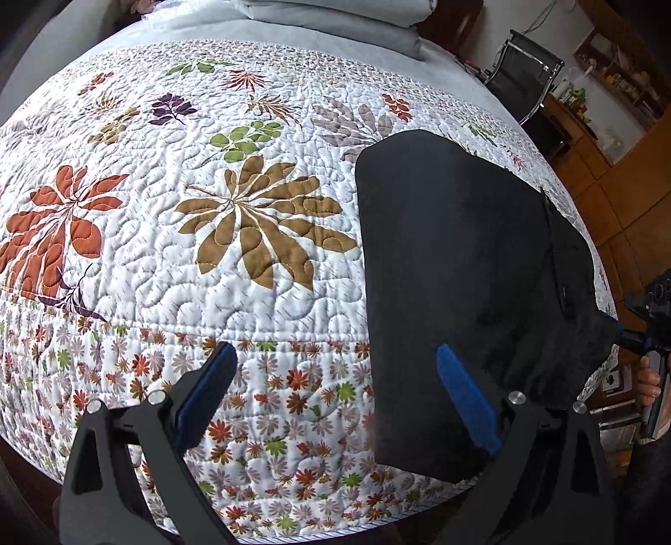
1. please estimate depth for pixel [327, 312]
~197mm
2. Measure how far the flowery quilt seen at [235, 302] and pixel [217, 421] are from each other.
~84mm
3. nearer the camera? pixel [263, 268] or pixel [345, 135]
pixel [263, 268]
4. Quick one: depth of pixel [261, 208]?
~217mm
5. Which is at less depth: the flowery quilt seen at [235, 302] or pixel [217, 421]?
pixel [217, 421]
